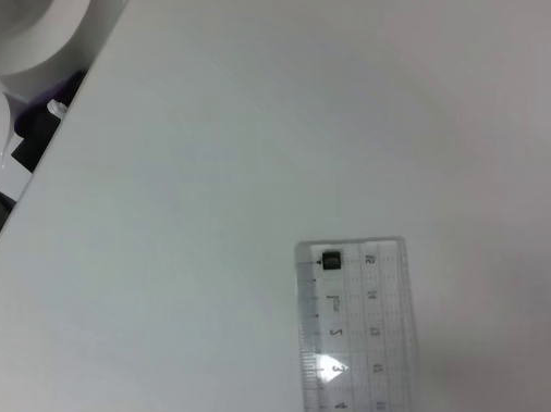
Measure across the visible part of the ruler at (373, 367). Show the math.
Actual size ≈ 3.0 cm
Edge pixels: (303, 372), (413, 365)
Size in pixels = √((413 − 303)² + (372 − 365)²) = 110 px
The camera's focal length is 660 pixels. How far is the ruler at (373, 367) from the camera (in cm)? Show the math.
Depth = focal length × actual size / size in pixels = 660 × 3.0 / 110 = 18.0 cm
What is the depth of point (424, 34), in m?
0.183
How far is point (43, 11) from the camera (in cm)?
63.7
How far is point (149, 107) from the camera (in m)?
0.195
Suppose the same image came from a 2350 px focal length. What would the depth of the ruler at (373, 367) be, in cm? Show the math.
Depth = focal length × actual size / size in pixels = 2350 × 3.0 / 110 = 64.1 cm
